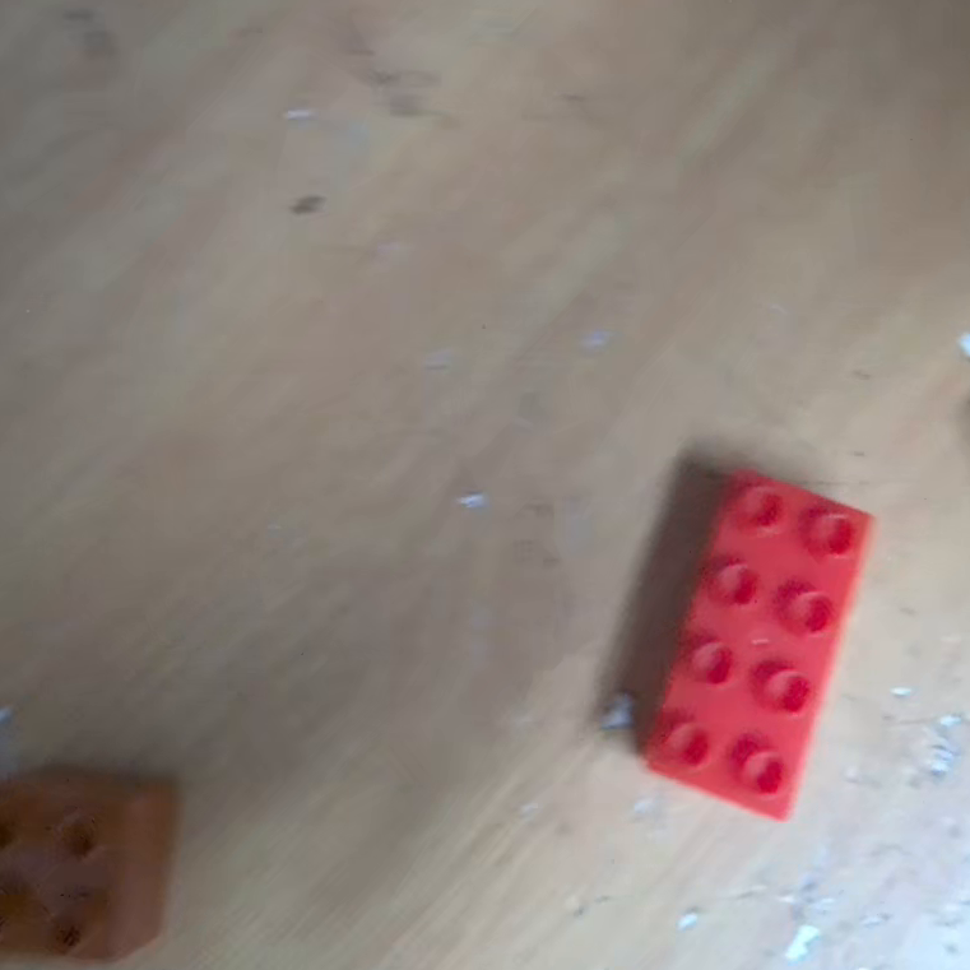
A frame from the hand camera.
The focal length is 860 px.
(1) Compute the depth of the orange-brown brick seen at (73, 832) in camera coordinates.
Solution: about 169 mm
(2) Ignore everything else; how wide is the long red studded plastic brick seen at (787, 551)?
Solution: about 31 mm
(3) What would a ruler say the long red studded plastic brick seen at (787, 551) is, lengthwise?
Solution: about 62 mm
